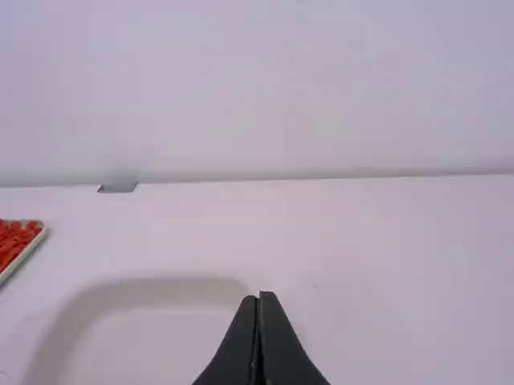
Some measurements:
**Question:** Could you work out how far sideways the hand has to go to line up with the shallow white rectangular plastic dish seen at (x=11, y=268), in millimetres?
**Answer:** 301 mm left.

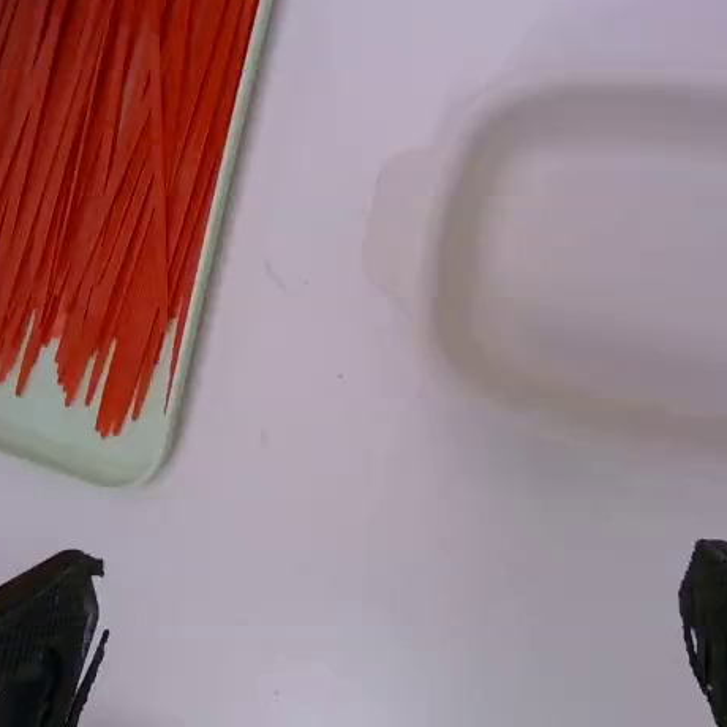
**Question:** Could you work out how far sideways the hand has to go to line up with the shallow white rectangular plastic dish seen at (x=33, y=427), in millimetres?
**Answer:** 199 mm left.

